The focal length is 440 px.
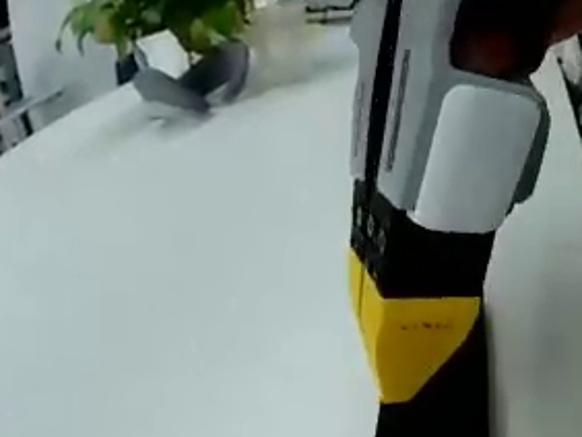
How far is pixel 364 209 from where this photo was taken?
0.423ft

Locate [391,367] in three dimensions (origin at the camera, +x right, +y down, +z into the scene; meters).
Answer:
(0.028, 0.042, 0.116)

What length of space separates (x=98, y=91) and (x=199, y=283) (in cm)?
262.2

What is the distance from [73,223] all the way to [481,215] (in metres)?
0.380

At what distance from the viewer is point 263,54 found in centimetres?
63.9

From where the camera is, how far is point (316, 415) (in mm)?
155

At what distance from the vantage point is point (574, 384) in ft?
0.437

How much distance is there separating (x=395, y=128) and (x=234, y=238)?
7.71 inches

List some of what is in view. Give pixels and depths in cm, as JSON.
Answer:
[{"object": "white table", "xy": [100, 388], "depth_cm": 19.4}, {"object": "small green plant", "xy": [151, 7], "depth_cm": 58.3}]

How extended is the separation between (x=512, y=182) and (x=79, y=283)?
28.5 cm

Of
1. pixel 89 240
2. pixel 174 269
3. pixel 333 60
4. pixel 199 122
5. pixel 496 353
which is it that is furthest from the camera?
pixel 333 60

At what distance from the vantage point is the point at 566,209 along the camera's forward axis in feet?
0.779

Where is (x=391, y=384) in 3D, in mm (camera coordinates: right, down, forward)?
(28, 48, 118)

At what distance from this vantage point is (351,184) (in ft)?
1.027

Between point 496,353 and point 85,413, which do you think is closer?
point 496,353

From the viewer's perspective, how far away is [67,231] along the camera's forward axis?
14.28 inches

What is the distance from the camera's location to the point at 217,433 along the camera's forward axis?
0.158 m

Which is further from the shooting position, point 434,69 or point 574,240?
point 574,240
